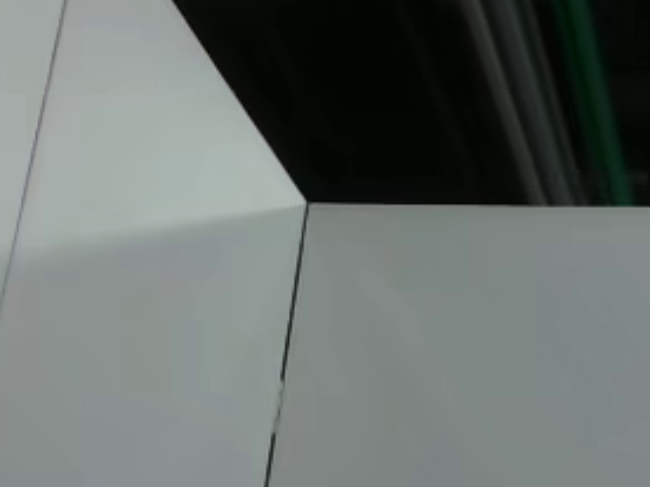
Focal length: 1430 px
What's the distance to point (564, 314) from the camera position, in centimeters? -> About 105.9 cm
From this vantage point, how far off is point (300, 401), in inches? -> About 41.4 in
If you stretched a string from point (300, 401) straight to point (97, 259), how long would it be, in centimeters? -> About 31.9 cm
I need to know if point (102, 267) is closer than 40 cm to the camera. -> No
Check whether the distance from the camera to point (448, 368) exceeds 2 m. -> No
